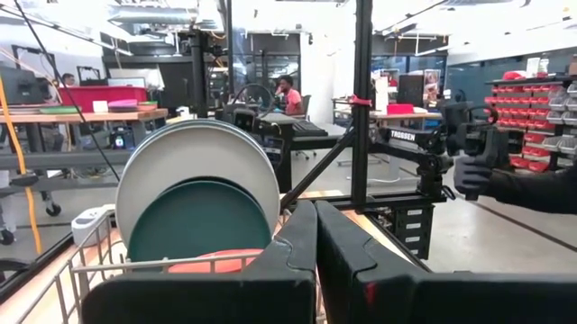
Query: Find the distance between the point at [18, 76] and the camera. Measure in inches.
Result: About 131.7 in.
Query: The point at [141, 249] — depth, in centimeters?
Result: About 38.6 cm.
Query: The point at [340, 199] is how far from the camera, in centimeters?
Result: About 86.5 cm.
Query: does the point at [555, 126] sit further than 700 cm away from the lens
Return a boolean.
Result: False
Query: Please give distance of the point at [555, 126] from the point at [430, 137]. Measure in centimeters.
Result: About 334.6 cm.
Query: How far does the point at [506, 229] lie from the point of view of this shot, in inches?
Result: About 86.5 in.
